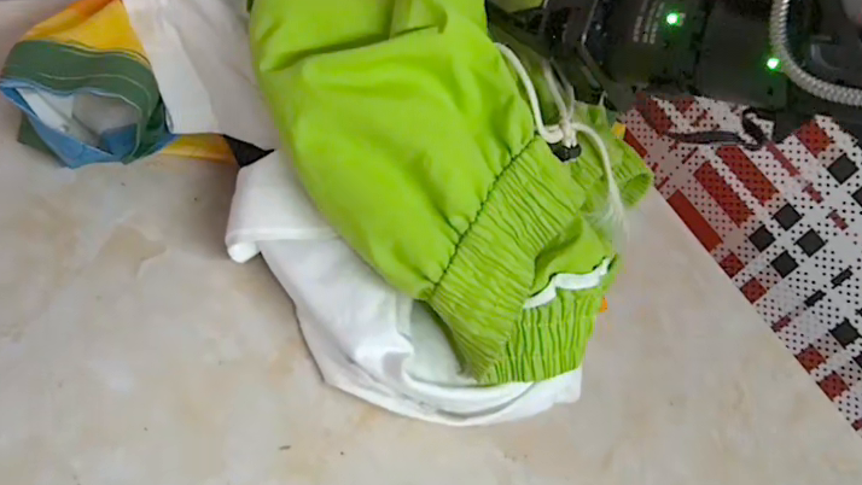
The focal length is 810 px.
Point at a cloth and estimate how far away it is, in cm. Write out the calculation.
Location: (378, 339)
Opposite edges: (230, 215), (512, 419)
Span in the image = √((512 − 230)² + (419 − 215)²) = 348 px
Actual span ≈ 20.8 cm
Depth = focal length × actual span / span in the image = 810 × 20.8 / 348 = 48.4 cm
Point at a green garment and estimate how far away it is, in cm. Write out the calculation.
Location: (434, 179)
Opposite edges: (311, 196), (517, 78)
Span in the image = √((517 − 311)² + (196 − 78)²) = 237 px
Actual span ≈ 13.1 cm
Depth = focal length × actual span / span in the image = 810 × 13.1 / 237 = 44.8 cm
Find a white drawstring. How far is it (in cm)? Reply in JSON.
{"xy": [571, 128], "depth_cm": 49.5}
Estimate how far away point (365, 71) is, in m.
0.425
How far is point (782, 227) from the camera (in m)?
0.781
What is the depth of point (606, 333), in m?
0.636
